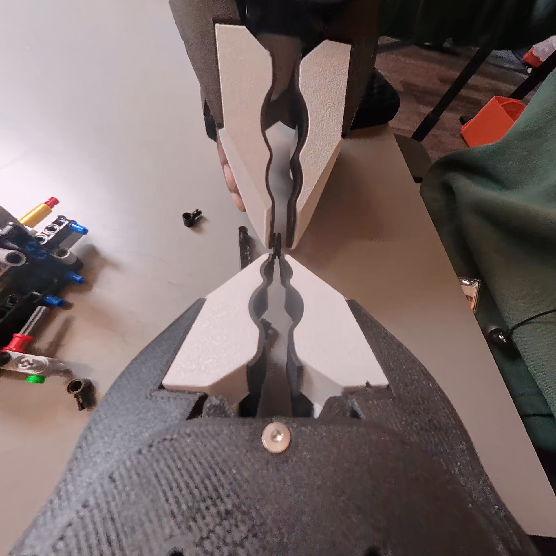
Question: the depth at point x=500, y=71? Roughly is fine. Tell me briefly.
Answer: The image puts point x=500, y=71 at a depth of 260 cm.

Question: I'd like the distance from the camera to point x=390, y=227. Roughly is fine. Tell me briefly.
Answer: The distance from the camera to point x=390, y=227 is 23 cm.

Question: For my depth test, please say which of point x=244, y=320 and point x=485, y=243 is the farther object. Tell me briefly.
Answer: For point x=244, y=320 versus point x=485, y=243, the deeper object is point x=485, y=243.

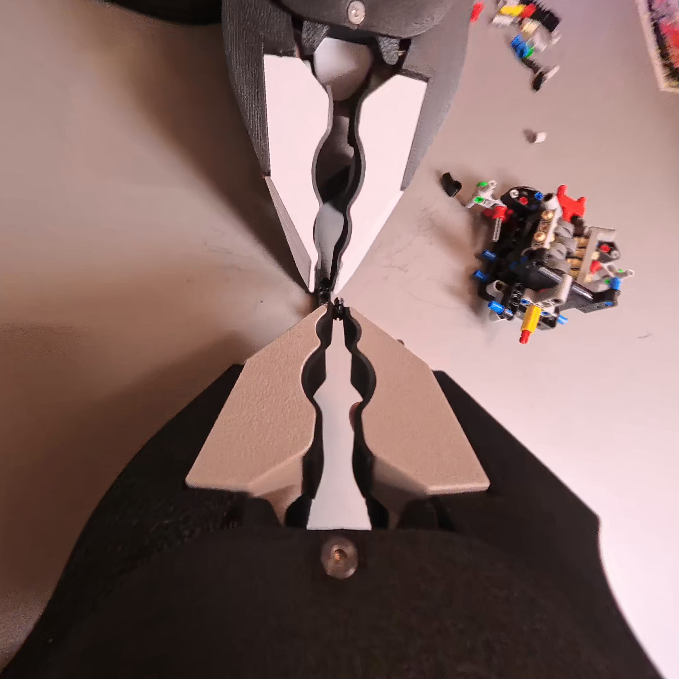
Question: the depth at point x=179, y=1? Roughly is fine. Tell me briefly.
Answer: The image puts point x=179, y=1 at a depth of 19 cm.

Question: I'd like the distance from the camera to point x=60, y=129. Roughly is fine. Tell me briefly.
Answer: The distance from the camera to point x=60, y=129 is 17 cm.

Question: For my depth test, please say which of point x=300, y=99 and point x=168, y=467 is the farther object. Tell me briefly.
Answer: For point x=300, y=99 versus point x=168, y=467, the deeper object is point x=300, y=99.

